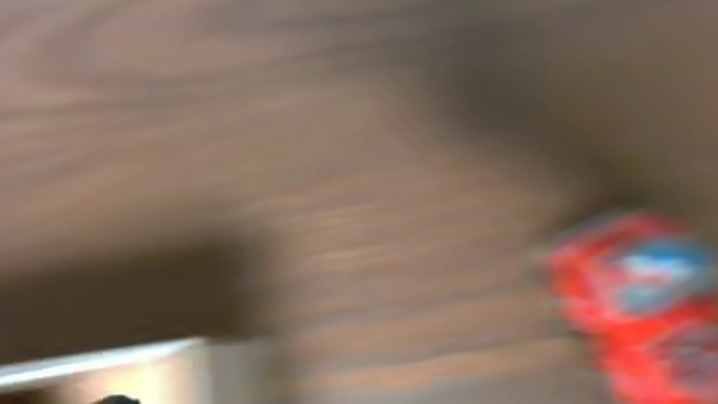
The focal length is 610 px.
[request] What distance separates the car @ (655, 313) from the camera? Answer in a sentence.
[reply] Looking through the camera, the car @ (655, 313) is about 26.0 centimeters away.
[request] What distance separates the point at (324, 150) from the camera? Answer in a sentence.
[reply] Looking through the camera, the point at (324, 150) is about 35.6 centimeters away.
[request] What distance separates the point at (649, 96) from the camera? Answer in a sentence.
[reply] Looking through the camera, the point at (649, 96) is about 33.4 centimeters away.
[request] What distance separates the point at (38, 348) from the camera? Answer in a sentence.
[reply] Looking through the camera, the point at (38, 348) is about 35.6 centimeters away.
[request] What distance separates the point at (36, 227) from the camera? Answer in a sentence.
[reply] Looking through the camera, the point at (36, 227) is about 37.2 centimeters away.
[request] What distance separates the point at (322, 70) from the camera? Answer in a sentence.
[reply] Looking through the camera, the point at (322, 70) is about 36.7 centimeters away.
